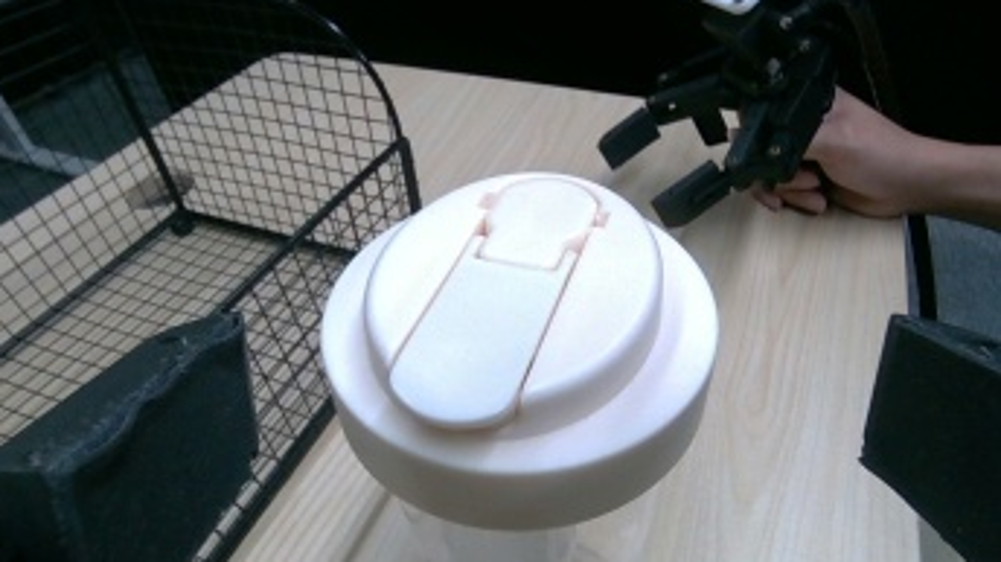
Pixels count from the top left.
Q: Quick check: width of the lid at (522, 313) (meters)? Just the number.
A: 0.081
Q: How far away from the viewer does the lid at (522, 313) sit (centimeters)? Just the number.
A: 12.0
